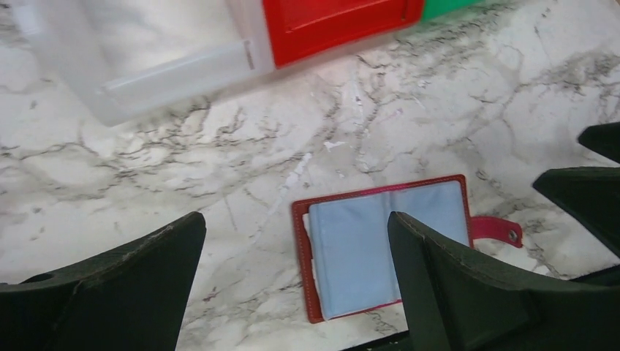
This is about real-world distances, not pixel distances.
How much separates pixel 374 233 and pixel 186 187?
15.7 centimetres

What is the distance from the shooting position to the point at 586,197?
17.0cm

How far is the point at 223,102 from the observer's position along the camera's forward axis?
0.247 m

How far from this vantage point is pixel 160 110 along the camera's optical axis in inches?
9.37

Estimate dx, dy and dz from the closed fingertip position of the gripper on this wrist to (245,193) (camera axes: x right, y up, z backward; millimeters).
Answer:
(-47, 7, -103)

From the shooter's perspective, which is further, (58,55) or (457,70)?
(457,70)

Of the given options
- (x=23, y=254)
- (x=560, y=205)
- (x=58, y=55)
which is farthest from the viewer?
(x=23, y=254)

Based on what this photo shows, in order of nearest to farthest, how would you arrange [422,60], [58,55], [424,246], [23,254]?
[424,246], [58,55], [23,254], [422,60]

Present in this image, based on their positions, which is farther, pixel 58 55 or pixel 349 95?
pixel 349 95

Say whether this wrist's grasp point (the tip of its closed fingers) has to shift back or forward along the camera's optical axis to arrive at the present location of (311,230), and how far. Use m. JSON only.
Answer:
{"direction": "forward", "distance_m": 0.110}

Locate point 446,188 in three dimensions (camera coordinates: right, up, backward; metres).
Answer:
(0.117, -0.008, -0.278)

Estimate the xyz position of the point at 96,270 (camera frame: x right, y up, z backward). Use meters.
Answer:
(-0.055, -0.023, -0.079)

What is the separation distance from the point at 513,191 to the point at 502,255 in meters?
0.062

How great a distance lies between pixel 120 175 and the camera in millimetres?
234

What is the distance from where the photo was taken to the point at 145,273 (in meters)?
0.094

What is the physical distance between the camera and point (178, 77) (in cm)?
20.2

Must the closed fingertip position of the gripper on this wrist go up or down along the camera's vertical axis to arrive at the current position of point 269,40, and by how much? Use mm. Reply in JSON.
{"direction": "up", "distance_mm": 109}

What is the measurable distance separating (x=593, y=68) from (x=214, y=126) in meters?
0.370

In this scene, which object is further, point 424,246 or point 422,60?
point 422,60

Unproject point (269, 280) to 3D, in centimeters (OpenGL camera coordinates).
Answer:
(-3.6, -8.3, -25.8)

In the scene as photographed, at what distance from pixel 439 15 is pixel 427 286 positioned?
0.861 ft

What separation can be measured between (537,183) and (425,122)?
111 mm

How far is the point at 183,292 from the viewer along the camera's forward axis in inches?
4.82

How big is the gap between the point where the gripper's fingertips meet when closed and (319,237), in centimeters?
11.3

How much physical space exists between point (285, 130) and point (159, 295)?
175 millimetres

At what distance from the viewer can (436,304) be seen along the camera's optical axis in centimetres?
9.5

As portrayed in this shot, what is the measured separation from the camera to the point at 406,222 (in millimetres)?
127
